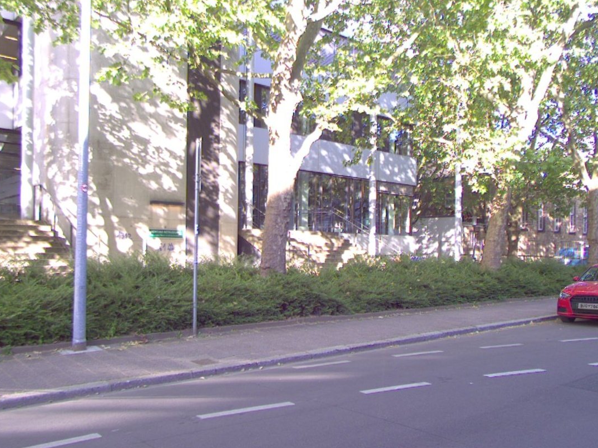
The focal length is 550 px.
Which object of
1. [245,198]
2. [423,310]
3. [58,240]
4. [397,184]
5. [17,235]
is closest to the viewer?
[423,310]

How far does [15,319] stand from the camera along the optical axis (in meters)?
7.55

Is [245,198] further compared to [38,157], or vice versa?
[245,198]

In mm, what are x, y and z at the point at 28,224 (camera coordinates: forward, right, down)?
(15414, -7752, 9)

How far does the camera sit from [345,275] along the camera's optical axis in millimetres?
13506

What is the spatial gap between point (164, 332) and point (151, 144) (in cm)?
1000

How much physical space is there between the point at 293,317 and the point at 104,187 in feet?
28.3

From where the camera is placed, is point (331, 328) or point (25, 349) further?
point (331, 328)

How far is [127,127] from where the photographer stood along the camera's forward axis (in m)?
17.1

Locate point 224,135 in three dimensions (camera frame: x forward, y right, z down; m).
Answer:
(19.59, -2.66, -3.02)

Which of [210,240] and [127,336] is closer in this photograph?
[127,336]

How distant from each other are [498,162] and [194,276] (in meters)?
10.6

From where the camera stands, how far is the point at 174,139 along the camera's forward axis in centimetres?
1821

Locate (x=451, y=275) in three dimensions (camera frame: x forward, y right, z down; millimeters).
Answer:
(15817, 4283, 1402)

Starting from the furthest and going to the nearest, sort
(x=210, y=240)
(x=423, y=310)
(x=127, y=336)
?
1. (x=210, y=240)
2. (x=423, y=310)
3. (x=127, y=336)

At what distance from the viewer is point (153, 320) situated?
8.88 meters

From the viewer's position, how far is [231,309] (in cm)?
993

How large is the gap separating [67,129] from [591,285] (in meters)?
14.6

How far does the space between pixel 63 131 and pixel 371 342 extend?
38.7 ft

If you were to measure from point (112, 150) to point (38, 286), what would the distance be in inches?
353

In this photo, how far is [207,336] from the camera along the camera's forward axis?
9.07 meters

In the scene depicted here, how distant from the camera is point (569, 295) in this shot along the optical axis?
42.9ft

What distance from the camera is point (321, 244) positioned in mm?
21953
